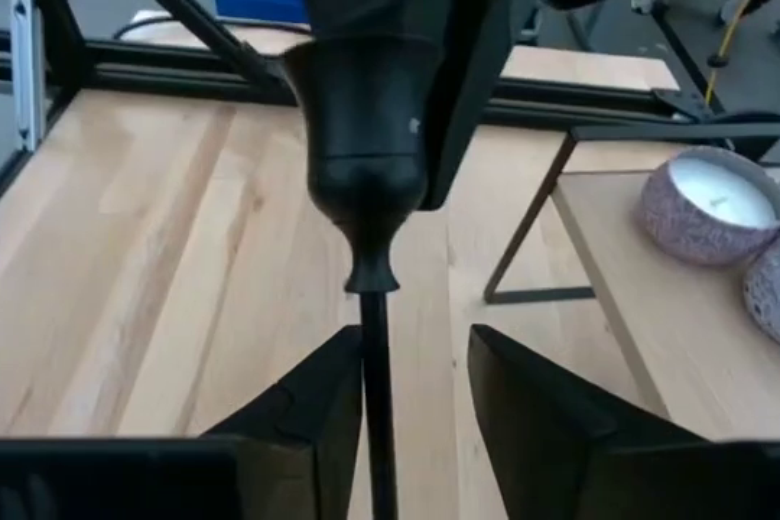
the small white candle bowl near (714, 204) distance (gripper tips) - 205 mm
